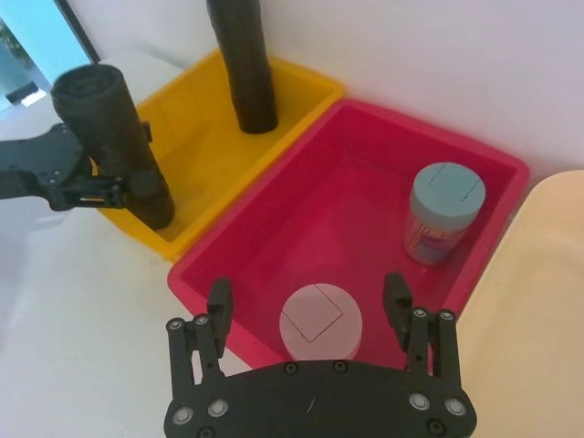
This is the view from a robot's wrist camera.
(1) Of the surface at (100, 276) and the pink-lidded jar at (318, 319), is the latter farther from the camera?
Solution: no
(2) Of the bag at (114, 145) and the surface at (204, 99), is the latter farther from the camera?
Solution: yes
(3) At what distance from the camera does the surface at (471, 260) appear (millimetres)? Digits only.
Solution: 234
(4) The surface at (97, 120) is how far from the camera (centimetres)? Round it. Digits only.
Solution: 24
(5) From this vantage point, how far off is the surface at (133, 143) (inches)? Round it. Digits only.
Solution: 11
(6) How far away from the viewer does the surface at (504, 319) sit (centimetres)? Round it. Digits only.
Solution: 28
